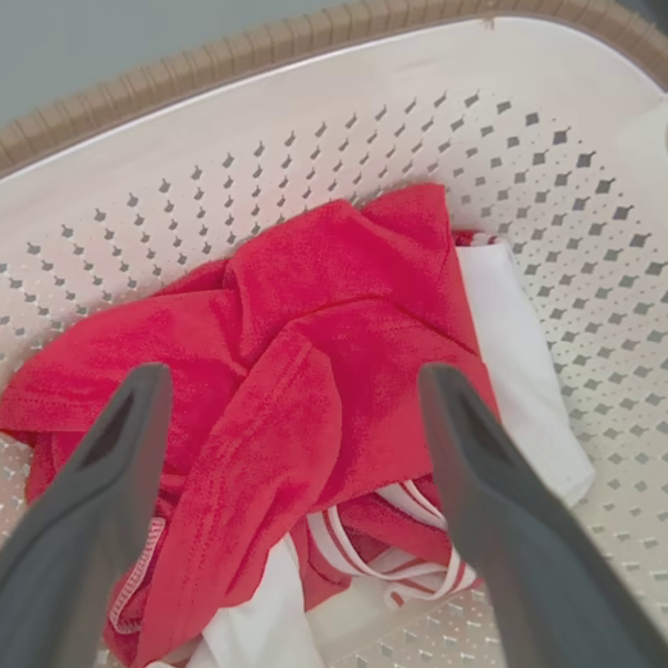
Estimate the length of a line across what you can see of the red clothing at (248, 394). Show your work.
True size ≈ 14.6 cm
Opposite edges: (204, 266), (321, 601)
Size in pixels = √((321 − 204)² + (601 − 266)²) = 355 px
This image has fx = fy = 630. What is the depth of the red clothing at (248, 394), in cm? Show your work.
Distance from the camera = focal length × true size ÷ size in pixels = 630 × 14.6 ÷ 355 = 25.9 cm
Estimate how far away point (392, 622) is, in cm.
26.4
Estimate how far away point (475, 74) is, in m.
0.220
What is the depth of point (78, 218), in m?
0.208
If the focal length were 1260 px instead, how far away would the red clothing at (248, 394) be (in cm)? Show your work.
Distance from the camera = focal length × true size ÷ size in pixels = 1260 × 14.6 ÷ 355 = 51.8 cm
